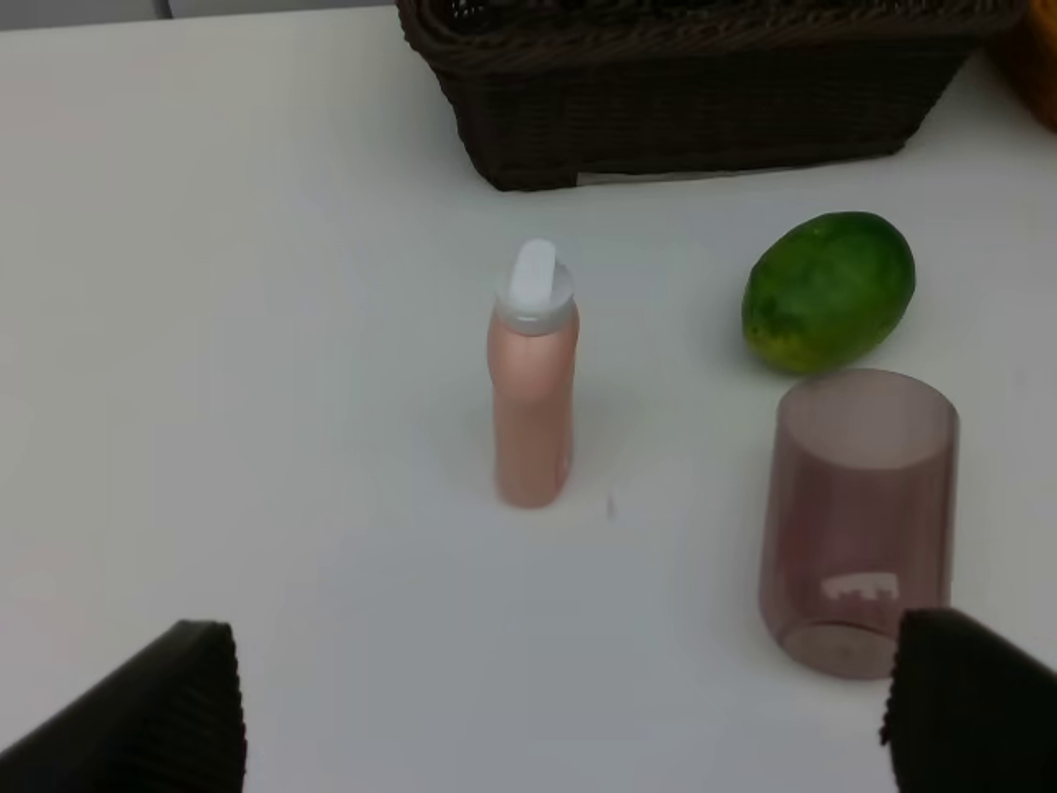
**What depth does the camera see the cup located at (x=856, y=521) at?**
33.6 centimeters.

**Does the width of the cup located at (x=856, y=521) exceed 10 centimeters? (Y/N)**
N.

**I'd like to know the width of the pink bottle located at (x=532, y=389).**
3.0 centimeters.

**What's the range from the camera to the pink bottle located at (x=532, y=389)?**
34.7 centimeters.

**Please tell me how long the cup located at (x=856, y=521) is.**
11.0 centimeters.

